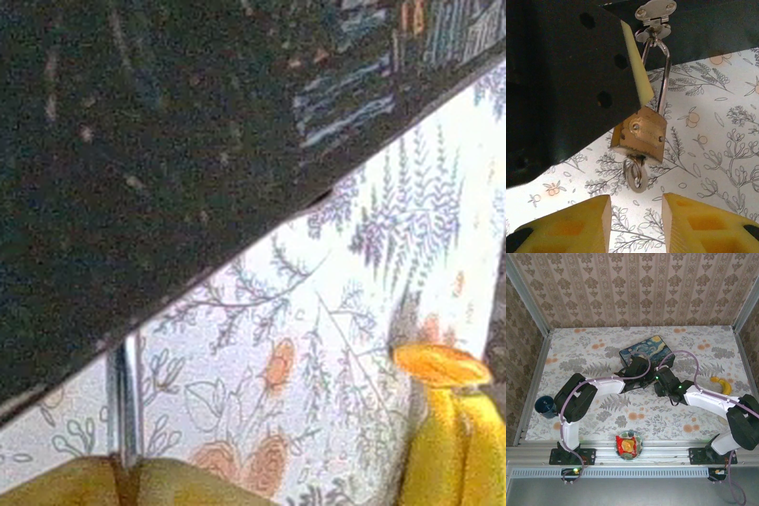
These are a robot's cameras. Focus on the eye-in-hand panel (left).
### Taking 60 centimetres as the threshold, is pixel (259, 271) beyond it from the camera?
no

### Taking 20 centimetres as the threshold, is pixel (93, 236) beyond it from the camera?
no

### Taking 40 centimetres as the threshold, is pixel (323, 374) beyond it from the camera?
no

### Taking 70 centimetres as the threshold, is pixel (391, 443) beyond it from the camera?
no

